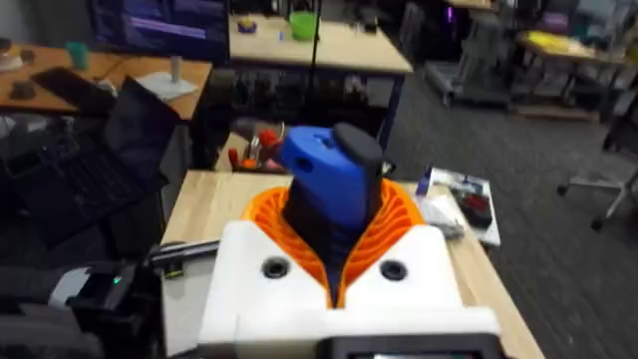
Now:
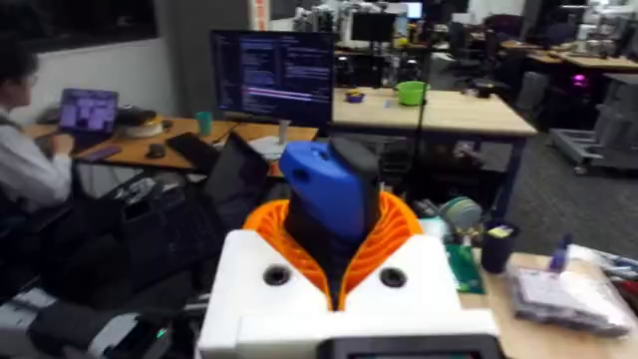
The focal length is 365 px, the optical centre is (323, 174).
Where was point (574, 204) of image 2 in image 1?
[439, 131]
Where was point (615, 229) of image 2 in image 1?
[466, 151]
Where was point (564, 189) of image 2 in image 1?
[432, 118]
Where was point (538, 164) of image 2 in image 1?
[413, 95]
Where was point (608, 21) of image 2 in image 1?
out of view
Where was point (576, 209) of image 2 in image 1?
[440, 135]
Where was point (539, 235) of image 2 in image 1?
[411, 159]
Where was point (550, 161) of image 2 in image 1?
[423, 92]
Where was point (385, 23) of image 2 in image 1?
out of view
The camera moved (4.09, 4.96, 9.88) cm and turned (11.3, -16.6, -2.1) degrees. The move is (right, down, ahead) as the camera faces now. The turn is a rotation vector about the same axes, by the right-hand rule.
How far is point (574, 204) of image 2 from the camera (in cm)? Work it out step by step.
In image 1: (439, 131)
Lens distortion: small
With the camera's turn undone = (439, 131) rotated by (-11.3, 16.6, 2.1) degrees = (571, 210)
Disparity in y = 210 - 204 = 6 px, too small to triangulate
Depth by eye ≈ 265.7 cm
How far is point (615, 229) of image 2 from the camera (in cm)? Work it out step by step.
In image 1: (466, 151)
Lens distortion: small
With the camera's turn undone = (466, 151) rotated by (-11.3, 16.6, 2.1) degrees = (610, 235)
Disparity in y = 235 - 229 = 6 px, too small to triangulate
Depth by eye ≈ 238.4 cm
